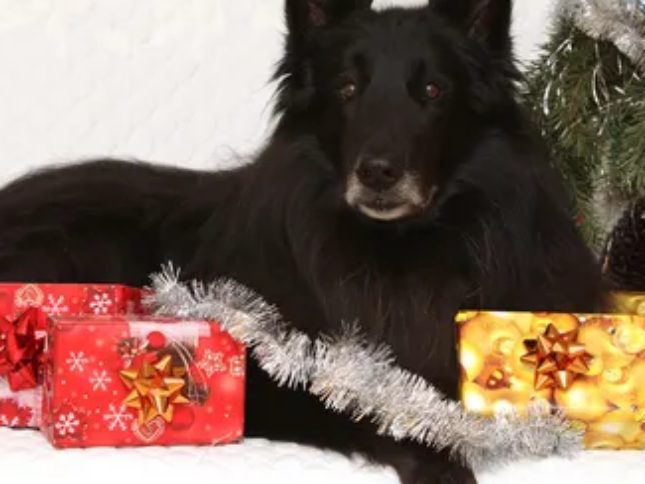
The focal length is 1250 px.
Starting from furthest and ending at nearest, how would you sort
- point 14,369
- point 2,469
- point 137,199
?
point 137,199 > point 14,369 > point 2,469

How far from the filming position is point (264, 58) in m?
2.87

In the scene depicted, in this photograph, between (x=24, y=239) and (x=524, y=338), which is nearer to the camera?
(x=524, y=338)

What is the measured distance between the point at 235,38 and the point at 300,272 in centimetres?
95

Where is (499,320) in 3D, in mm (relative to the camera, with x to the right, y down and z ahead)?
(267, 118, 1899)

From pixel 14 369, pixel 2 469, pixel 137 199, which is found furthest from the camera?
pixel 137 199

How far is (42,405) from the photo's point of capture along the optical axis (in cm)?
204

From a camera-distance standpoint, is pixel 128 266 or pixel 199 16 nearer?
pixel 128 266

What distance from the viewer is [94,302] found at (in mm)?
2134

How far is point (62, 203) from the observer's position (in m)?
2.41

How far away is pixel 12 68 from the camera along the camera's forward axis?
2827 mm

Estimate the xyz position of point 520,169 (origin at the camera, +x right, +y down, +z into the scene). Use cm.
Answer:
(33, -12, 207)

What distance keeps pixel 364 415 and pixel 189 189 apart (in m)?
0.78

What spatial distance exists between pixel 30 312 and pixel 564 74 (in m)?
1.10

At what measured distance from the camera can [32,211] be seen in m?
2.39

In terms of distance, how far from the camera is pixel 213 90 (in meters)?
2.87

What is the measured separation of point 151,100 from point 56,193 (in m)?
0.51

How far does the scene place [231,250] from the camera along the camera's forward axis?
217 centimetres

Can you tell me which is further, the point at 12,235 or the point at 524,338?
the point at 12,235

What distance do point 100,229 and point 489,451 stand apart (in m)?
0.95

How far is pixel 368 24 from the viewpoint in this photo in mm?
2079

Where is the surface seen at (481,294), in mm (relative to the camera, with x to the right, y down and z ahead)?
(259, 86, 2052)

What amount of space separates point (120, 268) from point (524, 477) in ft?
3.09
